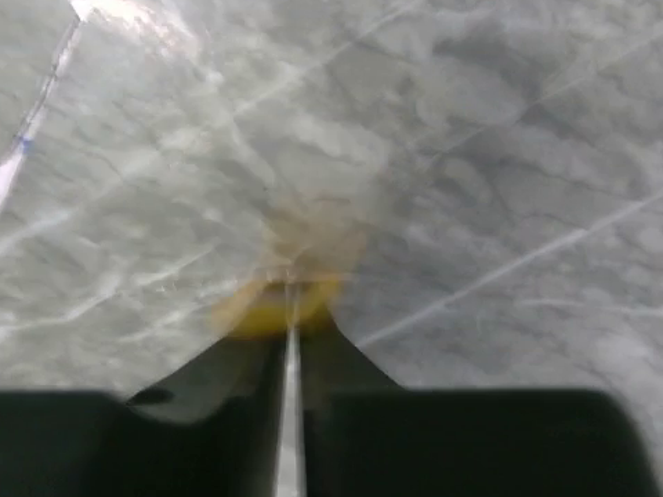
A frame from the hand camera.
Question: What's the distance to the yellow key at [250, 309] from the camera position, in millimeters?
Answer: Estimated at 120 mm.

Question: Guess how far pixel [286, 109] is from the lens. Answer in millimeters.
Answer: About 132 mm from the camera.

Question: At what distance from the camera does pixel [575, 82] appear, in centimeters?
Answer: I'd estimate 12.8 cm.

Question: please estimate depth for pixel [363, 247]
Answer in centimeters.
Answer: Depth: 15.2 cm.

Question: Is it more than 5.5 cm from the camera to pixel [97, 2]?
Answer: Yep

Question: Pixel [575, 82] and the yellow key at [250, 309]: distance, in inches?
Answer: Around 3.6 in.

